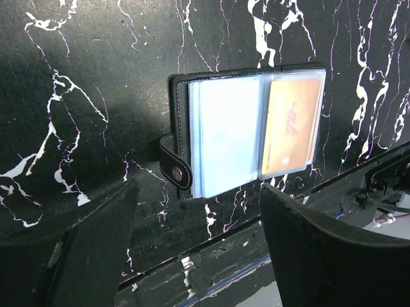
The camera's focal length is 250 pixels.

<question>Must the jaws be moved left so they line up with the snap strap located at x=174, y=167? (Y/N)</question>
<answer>Y</answer>
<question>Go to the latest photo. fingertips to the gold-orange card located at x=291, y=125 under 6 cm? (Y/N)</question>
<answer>N</answer>
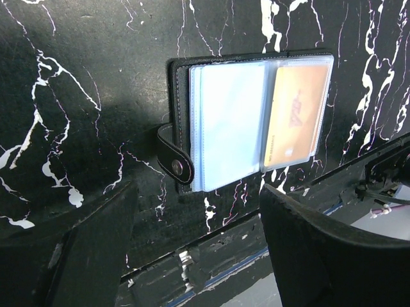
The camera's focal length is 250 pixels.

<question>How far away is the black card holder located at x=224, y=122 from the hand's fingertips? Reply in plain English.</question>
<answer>From the end effector fingertips to the black card holder located at x=224, y=122 it is 6.0 cm.</answer>
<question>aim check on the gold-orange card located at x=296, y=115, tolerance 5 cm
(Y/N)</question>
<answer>N</answer>
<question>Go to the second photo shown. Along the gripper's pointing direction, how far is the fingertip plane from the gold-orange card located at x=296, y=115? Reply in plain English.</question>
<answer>The approach depth from the fingertips to the gold-orange card located at x=296, y=115 is about 8.6 cm.</answer>
